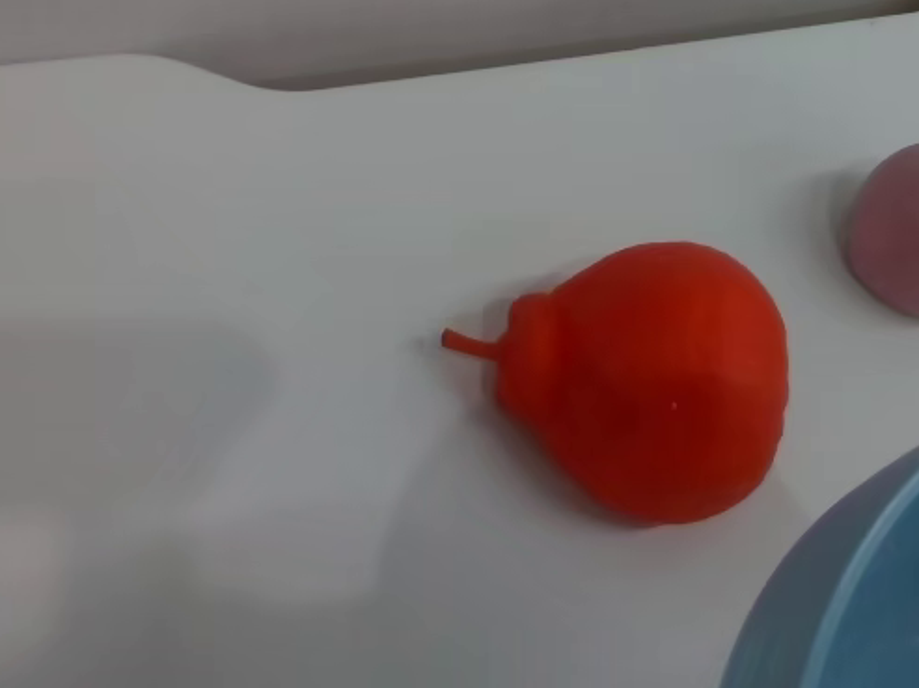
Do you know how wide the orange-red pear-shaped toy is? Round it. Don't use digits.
eight centimetres
